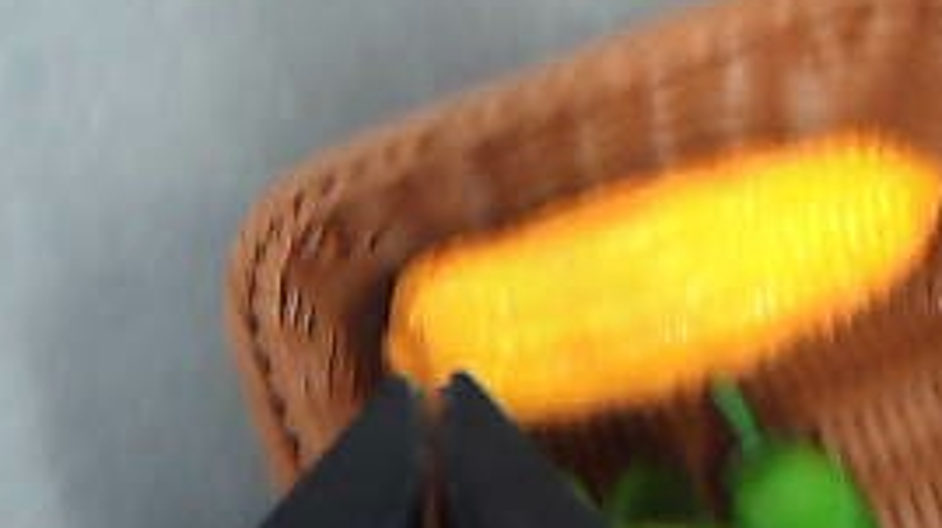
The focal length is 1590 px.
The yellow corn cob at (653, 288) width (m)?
About 0.050 metres.
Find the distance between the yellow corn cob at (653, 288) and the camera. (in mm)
It's 356 millimetres away.
